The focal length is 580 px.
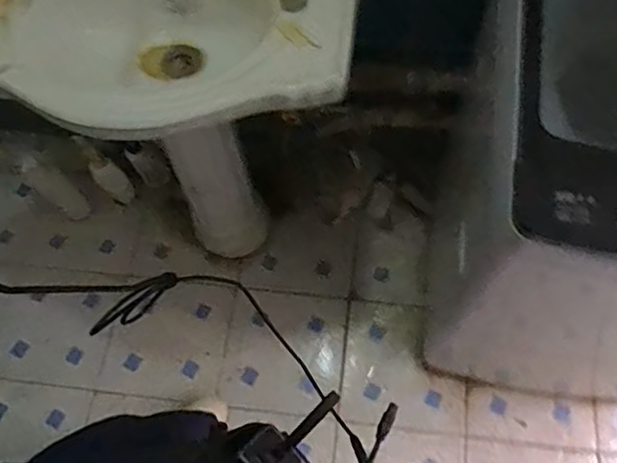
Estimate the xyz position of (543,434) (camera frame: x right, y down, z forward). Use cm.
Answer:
(53.9, 46.4, 134.1)

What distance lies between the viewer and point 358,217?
1.54 metres

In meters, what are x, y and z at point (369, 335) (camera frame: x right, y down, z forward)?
(0.155, 0.260, 1.472)

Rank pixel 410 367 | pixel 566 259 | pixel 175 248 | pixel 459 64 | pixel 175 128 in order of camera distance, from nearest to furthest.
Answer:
pixel 175 128, pixel 566 259, pixel 459 64, pixel 410 367, pixel 175 248

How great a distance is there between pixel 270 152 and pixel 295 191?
139 mm

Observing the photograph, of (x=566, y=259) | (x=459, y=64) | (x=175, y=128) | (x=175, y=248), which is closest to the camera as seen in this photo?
(x=175, y=128)

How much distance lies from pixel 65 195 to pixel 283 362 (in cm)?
74.1

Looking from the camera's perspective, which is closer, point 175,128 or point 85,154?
point 175,128

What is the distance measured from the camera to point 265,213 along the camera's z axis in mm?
1549

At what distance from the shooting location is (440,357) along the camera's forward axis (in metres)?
1.34

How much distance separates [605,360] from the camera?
124.9cm

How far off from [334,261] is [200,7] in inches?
29.43

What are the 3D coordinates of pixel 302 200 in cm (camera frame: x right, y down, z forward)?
(-1.4, -8.2, 154.1)

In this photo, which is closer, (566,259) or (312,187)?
(566,259)

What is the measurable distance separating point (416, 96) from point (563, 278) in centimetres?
51.8

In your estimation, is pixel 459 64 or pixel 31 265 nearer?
pixel 459 64

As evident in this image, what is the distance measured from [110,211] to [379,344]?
31.67 inches

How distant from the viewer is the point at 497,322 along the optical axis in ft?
4.15

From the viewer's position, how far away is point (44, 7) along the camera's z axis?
39.09 inches

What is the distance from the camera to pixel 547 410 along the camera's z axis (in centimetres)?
135.4

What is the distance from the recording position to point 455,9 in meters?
1.14

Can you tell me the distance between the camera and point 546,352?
1295 millimetres

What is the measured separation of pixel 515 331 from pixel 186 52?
893 mm
